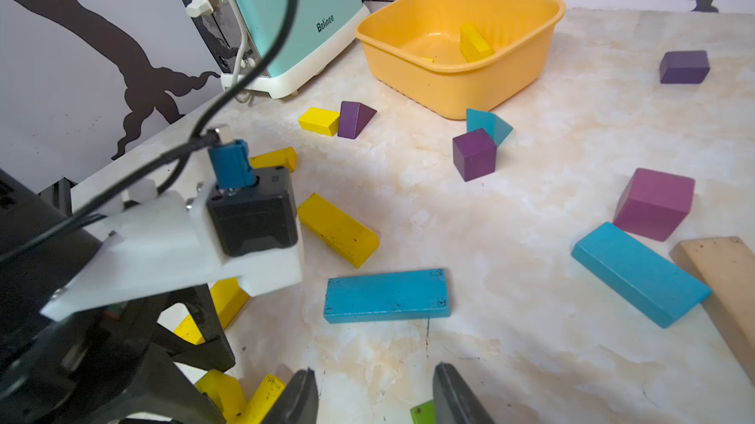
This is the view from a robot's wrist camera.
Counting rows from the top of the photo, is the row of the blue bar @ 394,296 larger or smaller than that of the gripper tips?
smaller
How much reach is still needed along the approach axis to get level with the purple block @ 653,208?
approximately 4.2 inches
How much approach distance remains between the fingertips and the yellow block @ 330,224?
approximately 6.7 inches
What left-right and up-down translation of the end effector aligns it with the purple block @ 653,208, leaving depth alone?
right by 7.0 inches / up by 0.5 inches
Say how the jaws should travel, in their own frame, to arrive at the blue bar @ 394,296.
right by 0.5 inches / down by 1.9 inches / forward by 3.8 inches
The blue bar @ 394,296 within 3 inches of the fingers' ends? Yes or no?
no
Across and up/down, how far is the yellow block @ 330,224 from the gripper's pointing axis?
left by 1.7 inches / down by 1.2 inches
